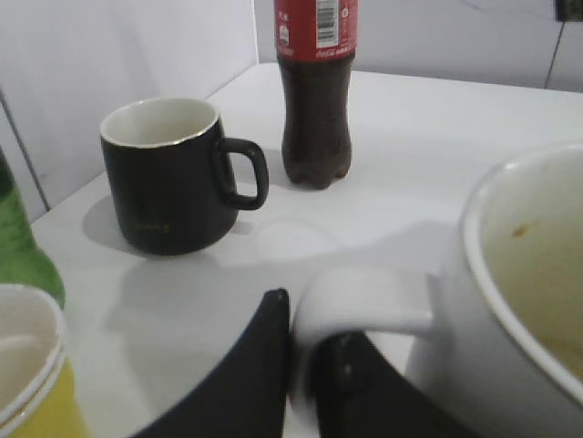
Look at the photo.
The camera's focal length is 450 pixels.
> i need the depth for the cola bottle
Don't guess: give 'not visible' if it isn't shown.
approximately 34.4 cm
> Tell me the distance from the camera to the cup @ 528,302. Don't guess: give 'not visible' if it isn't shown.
approximately 13.1 cm
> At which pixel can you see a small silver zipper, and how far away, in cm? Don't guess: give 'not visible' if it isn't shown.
not visible
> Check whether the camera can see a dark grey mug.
yes
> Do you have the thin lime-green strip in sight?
no
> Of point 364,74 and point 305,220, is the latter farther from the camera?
no
